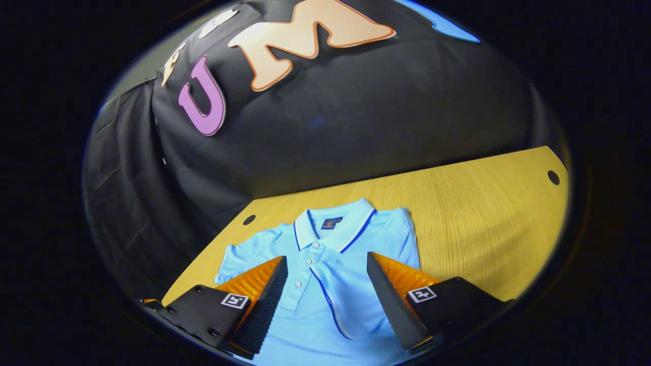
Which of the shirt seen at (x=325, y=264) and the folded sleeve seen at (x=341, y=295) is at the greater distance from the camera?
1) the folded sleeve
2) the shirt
2) the shirt

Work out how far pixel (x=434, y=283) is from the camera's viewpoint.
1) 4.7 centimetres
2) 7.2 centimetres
2) 7.2 centimetres

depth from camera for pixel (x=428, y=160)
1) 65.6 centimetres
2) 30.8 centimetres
2) 30.8 centimetres

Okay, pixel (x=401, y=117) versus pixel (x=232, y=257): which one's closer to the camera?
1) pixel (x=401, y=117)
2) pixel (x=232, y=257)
1) pixel (x=401, y=117)

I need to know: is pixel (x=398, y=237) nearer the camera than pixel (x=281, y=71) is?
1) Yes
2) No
1) Yes

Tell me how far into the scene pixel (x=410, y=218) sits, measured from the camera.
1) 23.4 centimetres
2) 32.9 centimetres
1) 23.4 centimetres

